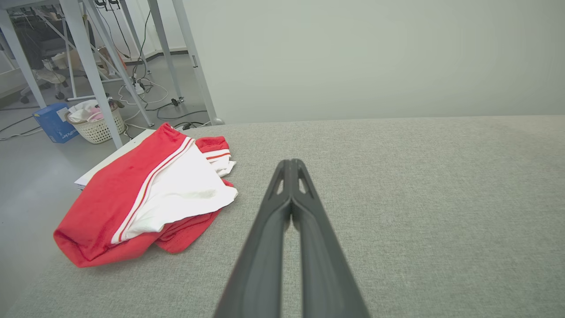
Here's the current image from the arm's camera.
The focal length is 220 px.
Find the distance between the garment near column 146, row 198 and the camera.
The distance from the camera to the garment near column 146, row 198 is 25.7cm.
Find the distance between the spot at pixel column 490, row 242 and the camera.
The distance from the camera to the spot at pixel column 490, row 242 is 21.1cm.
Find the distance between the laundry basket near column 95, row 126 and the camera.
The distance from the camera to the laundry basket near column 95, row 126 is 110.0cm.
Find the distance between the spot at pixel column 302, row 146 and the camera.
The distance from the camera to the spot at pixel column 302, row 146 is 37.1cm.
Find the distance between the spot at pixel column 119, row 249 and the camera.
The distance from the camera to the spot at pixel column 119, row 249 is 22.2cm.
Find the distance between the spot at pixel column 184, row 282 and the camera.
The distance from the camera to the spot at pixel column 184, row 282 is 21.6cm.
